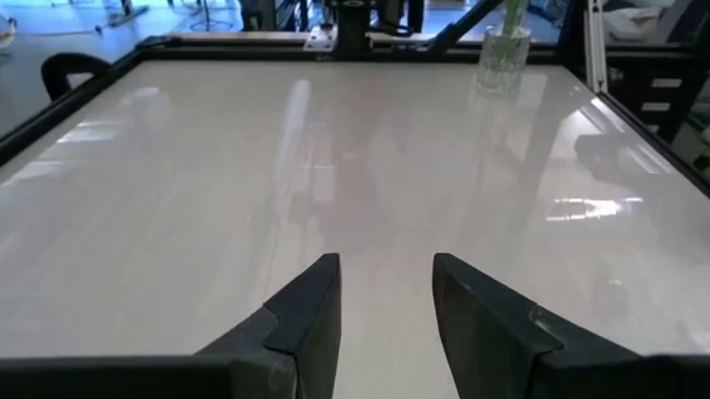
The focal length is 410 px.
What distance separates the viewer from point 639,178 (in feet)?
1.40

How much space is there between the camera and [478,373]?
77 mm

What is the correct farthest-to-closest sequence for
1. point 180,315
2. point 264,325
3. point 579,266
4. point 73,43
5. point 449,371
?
point 73,43 > point 579,266 > point 180,315 > point 449,371 > point 264,325

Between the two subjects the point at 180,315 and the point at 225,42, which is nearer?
the point at 180,315

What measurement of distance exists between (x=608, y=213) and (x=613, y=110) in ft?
0.82

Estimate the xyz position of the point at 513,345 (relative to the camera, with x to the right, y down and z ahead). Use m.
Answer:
(0.025, 0.023, 0.064)

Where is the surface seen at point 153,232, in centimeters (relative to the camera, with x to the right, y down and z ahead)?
(-17.3, 2.8, 34.9)

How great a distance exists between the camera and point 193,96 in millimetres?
582

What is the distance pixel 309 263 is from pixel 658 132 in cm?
74.4

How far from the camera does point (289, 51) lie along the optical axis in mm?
693

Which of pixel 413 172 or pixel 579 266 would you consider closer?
pixel 579 266

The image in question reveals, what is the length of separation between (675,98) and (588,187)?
0.47 meters

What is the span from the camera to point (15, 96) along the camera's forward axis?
8.988 feet

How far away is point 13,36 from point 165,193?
458.1 centimetres

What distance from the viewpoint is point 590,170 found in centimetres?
43.8

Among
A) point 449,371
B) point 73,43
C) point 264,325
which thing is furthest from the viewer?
point 73,43

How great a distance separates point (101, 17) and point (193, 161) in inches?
182.37

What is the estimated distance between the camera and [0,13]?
3.93m

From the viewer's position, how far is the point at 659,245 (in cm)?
34.4

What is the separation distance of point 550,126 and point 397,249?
310 millimetres

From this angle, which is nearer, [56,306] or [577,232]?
[56,306]

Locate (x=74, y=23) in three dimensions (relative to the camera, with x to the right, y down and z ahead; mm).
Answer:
(-2699, -1693, 3872)

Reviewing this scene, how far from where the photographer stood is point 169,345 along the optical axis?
26.3 cm
